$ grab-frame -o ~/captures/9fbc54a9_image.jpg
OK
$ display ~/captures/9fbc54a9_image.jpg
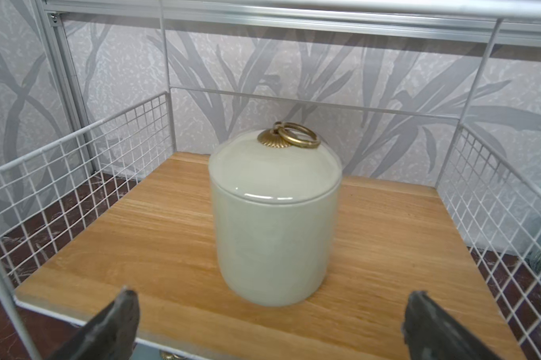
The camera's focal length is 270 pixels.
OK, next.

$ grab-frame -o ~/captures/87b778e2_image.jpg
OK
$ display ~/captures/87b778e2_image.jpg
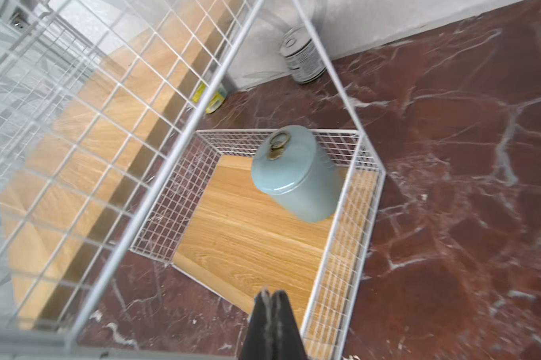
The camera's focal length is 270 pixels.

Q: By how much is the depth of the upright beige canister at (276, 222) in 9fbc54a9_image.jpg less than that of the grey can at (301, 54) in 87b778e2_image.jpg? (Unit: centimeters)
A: 31.0 centimetres
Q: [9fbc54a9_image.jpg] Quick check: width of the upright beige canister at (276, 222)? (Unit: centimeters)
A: about 6.6 centimetres
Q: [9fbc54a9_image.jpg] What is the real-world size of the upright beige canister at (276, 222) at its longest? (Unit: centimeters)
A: about 9.6 centimetres
